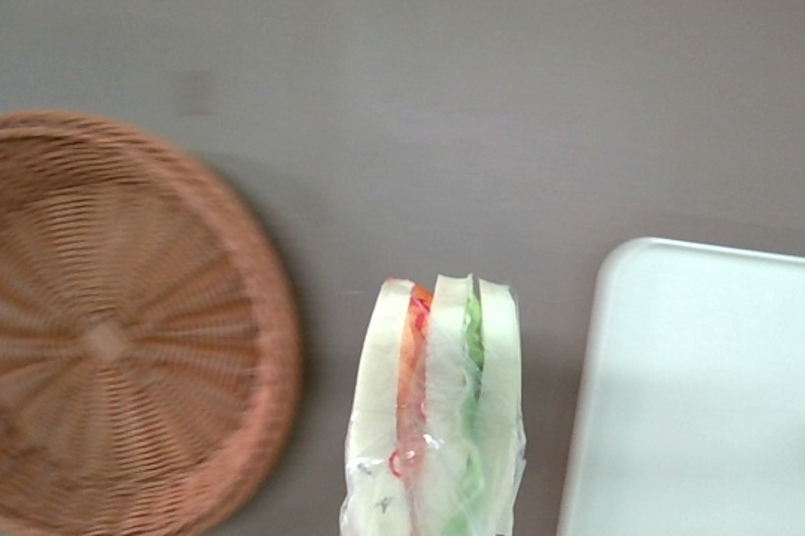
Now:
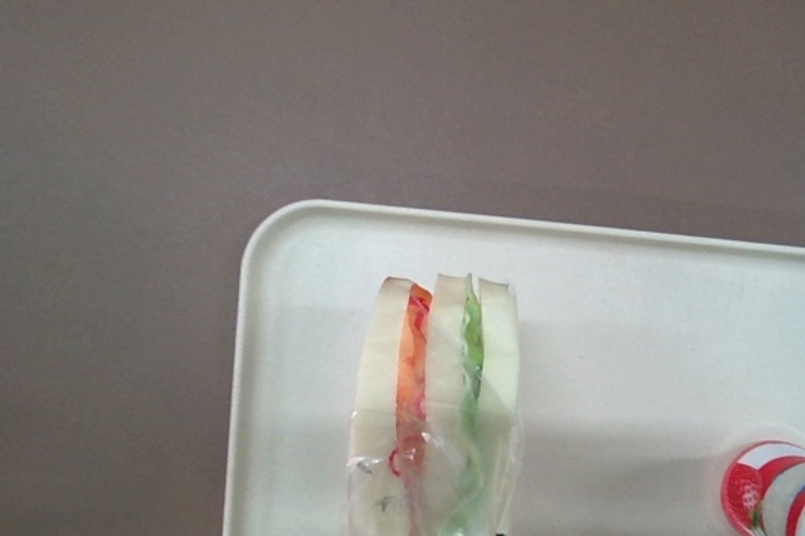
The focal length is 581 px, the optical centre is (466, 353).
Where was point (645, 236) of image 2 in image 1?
out of view
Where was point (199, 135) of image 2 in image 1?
[575, 186]
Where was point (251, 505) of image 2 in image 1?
[590, 427]
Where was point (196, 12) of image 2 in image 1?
[580, 103]
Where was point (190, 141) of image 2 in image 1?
[569, 190]
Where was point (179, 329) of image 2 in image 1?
[551, 313]
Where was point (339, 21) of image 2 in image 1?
[675, 111]
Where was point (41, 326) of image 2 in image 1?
hidden
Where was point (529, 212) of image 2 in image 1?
[790, 247]
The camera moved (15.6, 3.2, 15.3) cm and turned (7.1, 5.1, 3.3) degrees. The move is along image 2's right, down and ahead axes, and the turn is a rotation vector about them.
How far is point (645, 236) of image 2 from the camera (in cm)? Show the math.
Match in image 1: out of view, so can't triangulate
Depth by eye ≈ 26.6 cm
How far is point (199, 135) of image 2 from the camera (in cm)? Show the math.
Match in image 1: (575, 186)
Lens distortion: small
With the camera's turn undone = (575, 186) rotated by (-7.1, -5.1, -3.3) degrees = (513, 259)
Shift in x = 513 − 199 = 314 px
Pixels from centre = 513 − 466 = 47 px
Depth = (focal length × move right − pixels from centre × move ahead) / shift = (581 × 15.6 − 47 × 15.3) / 314 = (9063.6 − 719.1) / 314 = 8344.5 / 314 = 26.6 cm
